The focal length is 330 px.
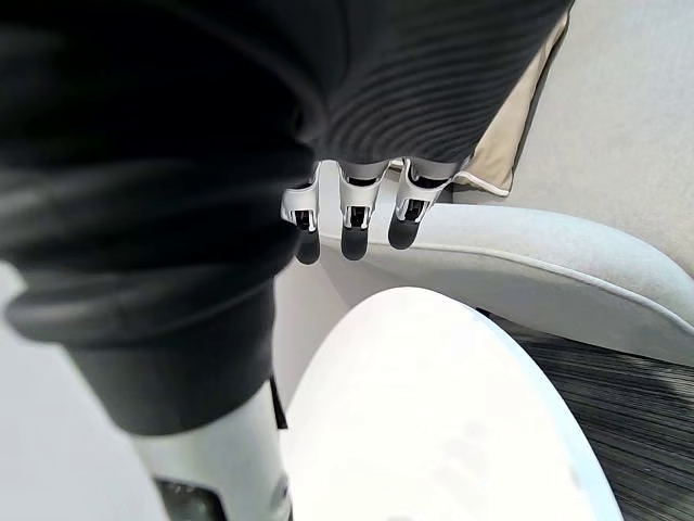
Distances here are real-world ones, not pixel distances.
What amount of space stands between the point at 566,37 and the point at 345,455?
2.206 feet

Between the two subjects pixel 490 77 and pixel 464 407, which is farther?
pixel 464 407

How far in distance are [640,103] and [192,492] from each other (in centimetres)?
53.4

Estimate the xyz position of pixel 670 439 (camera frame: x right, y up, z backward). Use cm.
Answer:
(56.3, -27.8, -54.0)

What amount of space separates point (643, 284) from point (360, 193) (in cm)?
31.9

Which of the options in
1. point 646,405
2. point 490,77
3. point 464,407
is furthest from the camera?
point 646,405

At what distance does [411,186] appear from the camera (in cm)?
13.4

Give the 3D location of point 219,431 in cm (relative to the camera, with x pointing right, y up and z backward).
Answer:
(-2.2, -2.9, -6.1)

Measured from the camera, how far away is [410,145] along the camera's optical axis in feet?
0.282

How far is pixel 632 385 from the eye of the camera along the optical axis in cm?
61.7

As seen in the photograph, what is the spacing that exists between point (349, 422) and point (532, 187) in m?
0.417

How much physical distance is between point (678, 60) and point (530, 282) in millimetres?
298

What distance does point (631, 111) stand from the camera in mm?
373

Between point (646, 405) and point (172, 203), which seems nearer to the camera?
point (172, 203)

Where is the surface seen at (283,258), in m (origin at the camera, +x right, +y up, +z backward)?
(-0.010, 0.003, -0.060)

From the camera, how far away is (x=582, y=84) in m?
0.444

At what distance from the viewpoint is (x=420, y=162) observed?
0.332 feet

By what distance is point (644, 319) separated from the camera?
314 millimetres

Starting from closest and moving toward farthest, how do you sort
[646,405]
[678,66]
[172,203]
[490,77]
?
[172,203], [490,77], [678,66], [646,405]

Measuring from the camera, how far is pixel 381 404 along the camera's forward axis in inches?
13.59

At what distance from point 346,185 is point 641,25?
51.9cm

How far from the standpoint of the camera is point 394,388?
13.19 inches

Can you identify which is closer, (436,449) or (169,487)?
(169,487)
